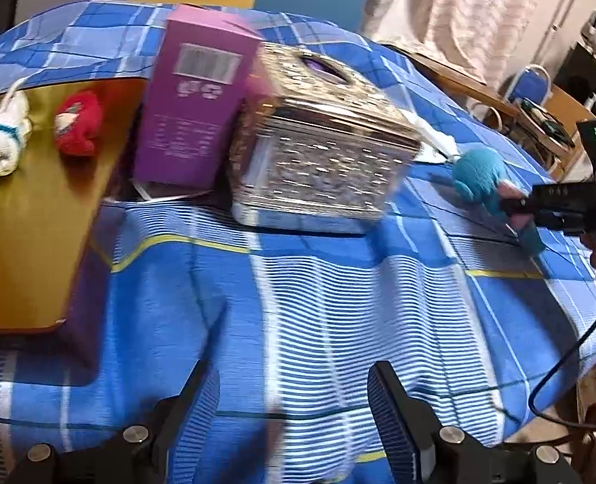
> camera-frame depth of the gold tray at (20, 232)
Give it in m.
0.182 m.
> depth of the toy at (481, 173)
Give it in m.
0.345 m.
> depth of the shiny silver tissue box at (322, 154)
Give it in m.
0.206 m.
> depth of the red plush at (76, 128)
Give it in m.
0.237 m.
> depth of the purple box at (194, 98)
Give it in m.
0.188 m.
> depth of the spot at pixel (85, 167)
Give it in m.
0.243 m.
